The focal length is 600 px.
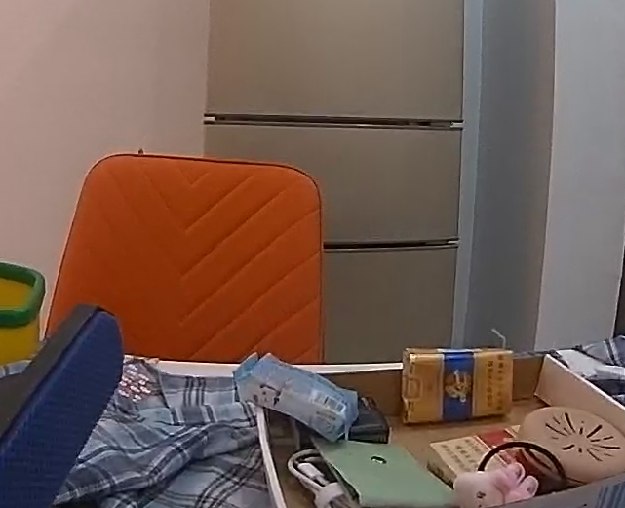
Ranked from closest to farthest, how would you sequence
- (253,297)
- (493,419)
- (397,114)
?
(493,419) → (253,297) → (397,114)

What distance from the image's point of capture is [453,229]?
1.216 meters

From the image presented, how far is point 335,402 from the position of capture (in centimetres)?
38.6

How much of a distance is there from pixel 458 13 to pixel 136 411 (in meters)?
1.009

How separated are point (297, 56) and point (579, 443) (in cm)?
92.7

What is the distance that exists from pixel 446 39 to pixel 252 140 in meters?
0.439

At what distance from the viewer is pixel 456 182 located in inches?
47.01

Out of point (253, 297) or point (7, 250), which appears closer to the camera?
point (253, 297)

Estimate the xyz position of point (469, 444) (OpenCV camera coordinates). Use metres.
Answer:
(0.100, 0.129, 0.375)

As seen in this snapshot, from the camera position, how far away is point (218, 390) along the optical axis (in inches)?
19.27

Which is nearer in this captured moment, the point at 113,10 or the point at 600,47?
the point at 600,47

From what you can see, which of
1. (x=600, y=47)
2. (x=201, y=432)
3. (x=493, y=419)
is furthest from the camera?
(x=600, y=47)

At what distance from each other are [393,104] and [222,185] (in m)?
0.521

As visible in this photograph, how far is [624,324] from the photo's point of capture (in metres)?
1.508

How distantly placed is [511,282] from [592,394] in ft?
3.773

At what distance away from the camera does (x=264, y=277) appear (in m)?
0.723

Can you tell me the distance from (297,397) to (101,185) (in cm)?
50.9

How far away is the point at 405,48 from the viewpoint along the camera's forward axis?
1.119m

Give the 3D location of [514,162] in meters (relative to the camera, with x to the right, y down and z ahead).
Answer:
(0.522, -0.228, 1.476)

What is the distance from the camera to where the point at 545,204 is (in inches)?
52.01

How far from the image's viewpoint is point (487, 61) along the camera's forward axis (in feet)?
5.290

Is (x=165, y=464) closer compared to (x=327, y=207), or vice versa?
(x=165, y=464)

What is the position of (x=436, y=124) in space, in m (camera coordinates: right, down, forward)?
(0.249, -0.258, 1.165)
